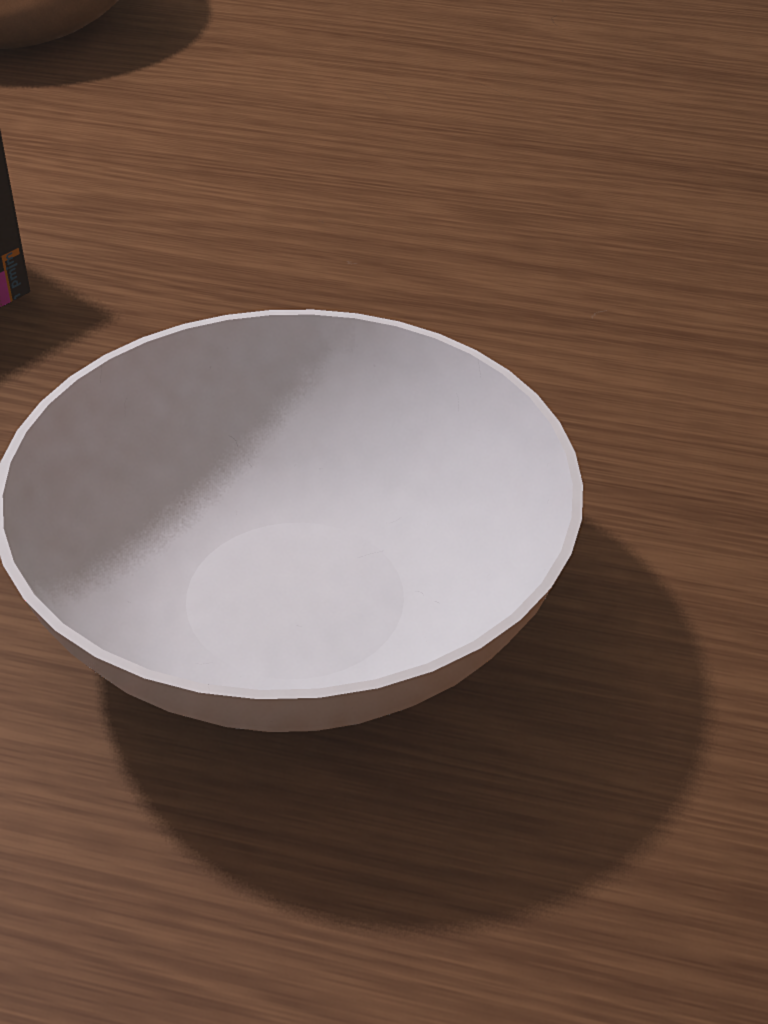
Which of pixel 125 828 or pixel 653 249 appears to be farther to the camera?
pixel 653 249

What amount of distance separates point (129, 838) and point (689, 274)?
0.356 meters

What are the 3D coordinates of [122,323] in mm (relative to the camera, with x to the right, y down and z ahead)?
(-107, -77, 559)

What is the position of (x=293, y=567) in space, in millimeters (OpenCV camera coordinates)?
(-30, 18, 449)

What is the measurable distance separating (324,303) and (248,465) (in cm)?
12.4

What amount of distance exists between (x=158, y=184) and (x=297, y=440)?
0.226 metres

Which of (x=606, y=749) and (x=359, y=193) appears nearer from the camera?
(x=606, y=749)

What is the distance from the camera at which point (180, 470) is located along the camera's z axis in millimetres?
464

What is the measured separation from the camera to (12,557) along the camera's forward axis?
37.6 centimetres

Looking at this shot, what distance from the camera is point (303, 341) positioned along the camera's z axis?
471 mm

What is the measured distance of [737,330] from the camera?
0.563m

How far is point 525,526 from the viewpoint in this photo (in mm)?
427

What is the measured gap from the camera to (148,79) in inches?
28.65

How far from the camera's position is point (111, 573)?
17.01 inches

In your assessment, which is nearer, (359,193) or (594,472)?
(594,472)

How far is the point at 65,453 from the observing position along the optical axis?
43.4cm

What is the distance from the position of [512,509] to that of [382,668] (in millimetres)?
67
